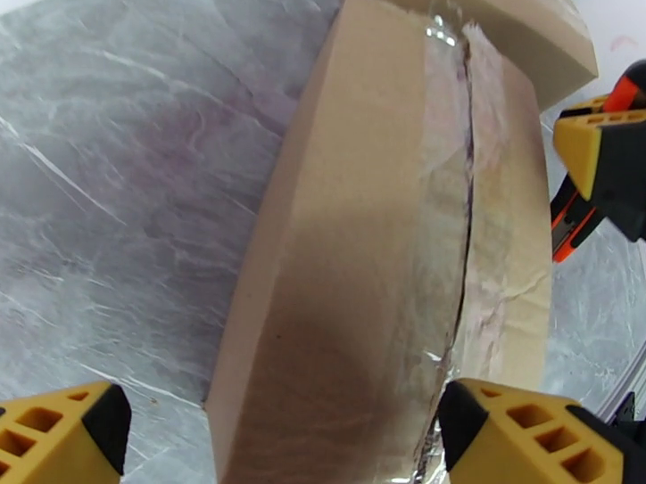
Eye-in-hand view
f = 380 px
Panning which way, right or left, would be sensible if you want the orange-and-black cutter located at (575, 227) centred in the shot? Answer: right
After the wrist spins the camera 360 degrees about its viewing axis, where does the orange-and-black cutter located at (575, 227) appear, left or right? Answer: right
